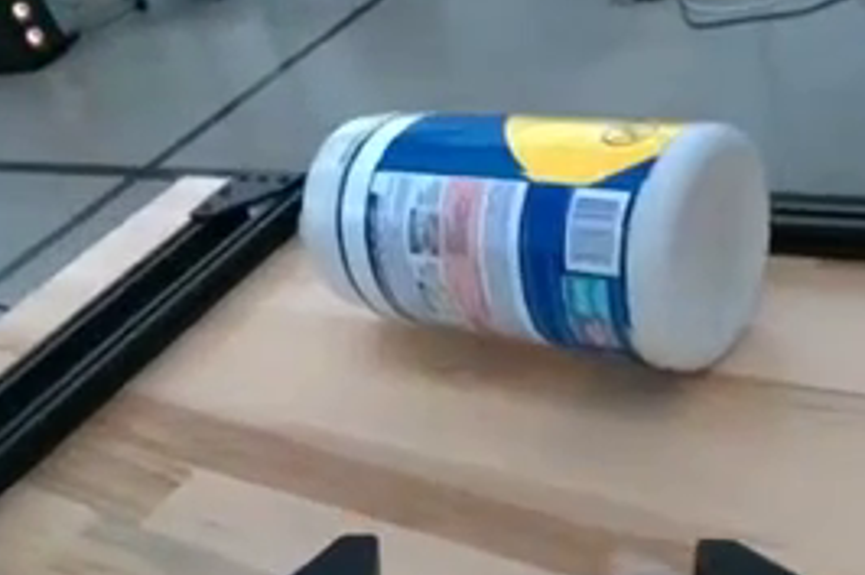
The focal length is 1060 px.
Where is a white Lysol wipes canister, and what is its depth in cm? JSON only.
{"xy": [534, 229], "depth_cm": 45.4}
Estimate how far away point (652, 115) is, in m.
2.725
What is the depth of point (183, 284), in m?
0.669
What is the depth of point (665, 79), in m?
2.858
